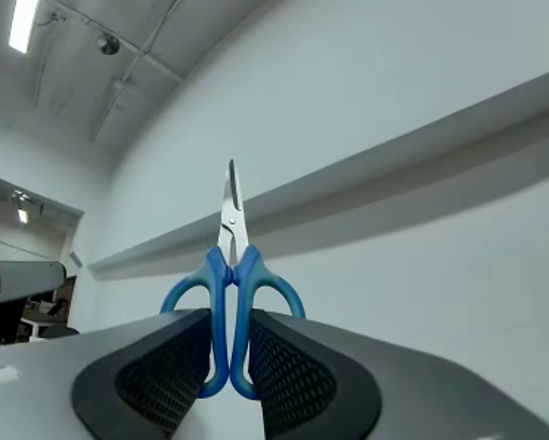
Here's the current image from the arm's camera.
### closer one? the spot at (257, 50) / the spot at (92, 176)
The spot at (257, 50)

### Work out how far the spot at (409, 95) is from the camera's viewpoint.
Around 45 cm

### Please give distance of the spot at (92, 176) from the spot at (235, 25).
Around 220 cm

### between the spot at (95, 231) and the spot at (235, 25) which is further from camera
The spot at (95, 231)

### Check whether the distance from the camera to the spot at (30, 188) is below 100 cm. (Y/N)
N

